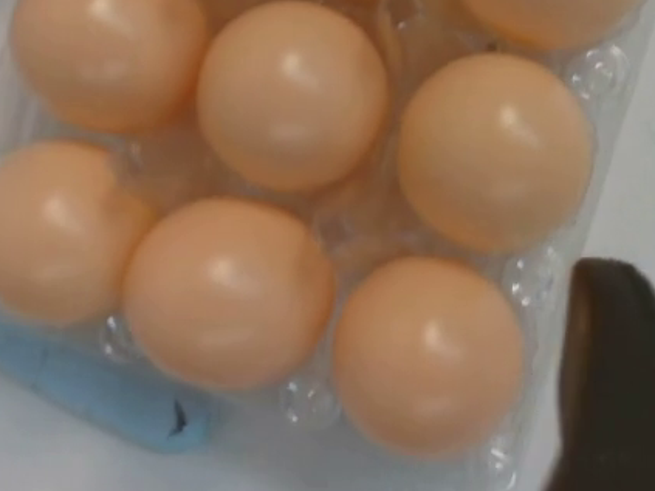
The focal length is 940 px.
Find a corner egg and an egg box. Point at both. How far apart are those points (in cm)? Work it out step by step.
Corner egg: at (428, 358), depth ~ 19.8 cm
Egg box: at (603, 75), depth ~ 24.7 cm
Offset across the image ~ 7.8 cm
Depth offset = 24.7 - 19.8 = 4.9 cm
Total distance = sqrt(offset across the image**2 + depth offset**2) = sqrt(7.8**2 + 4.9**2) = 9.2 cm
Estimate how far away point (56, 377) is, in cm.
28.4
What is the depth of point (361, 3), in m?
0.230
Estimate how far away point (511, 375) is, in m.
0.207
